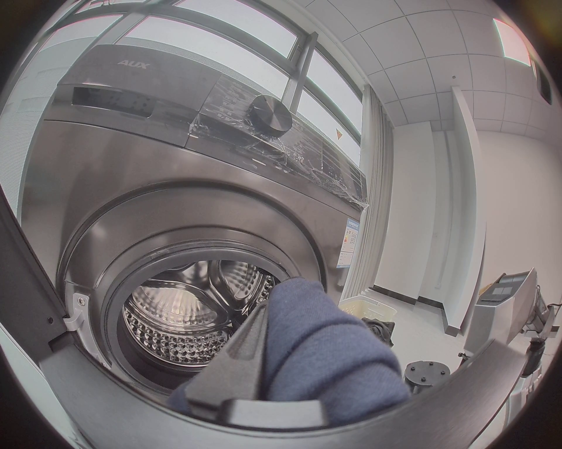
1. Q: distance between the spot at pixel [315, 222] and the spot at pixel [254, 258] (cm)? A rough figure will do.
12
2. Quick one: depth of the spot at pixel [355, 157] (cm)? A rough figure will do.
171
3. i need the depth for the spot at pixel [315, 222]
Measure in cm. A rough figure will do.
25
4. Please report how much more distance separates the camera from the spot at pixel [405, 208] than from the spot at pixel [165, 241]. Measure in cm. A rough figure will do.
177
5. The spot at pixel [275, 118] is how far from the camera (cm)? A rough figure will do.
17
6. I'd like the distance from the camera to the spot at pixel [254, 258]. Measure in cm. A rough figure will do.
20
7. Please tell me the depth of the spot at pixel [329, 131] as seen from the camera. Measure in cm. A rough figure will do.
137
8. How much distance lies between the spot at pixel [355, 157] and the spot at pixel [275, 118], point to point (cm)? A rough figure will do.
194
